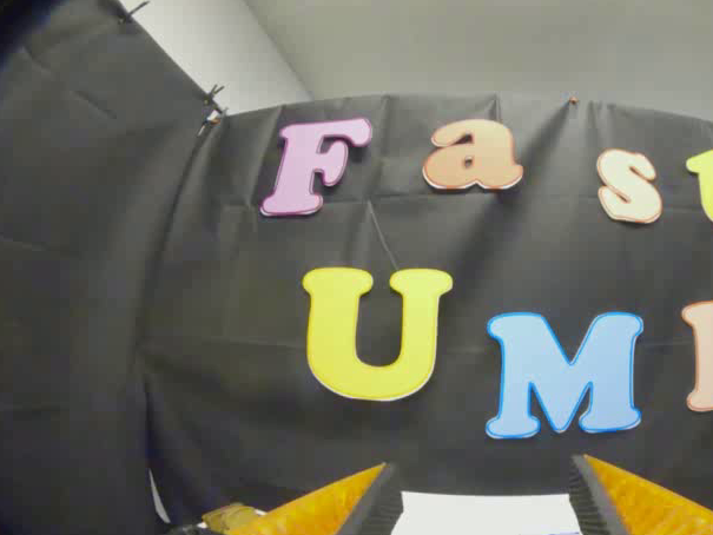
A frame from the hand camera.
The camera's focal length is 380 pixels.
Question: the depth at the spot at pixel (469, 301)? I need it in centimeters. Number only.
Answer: 80.4

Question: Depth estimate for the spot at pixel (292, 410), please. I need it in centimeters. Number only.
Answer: 78.9

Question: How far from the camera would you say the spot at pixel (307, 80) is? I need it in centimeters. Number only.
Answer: 286.5

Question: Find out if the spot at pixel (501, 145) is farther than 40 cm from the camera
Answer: yes

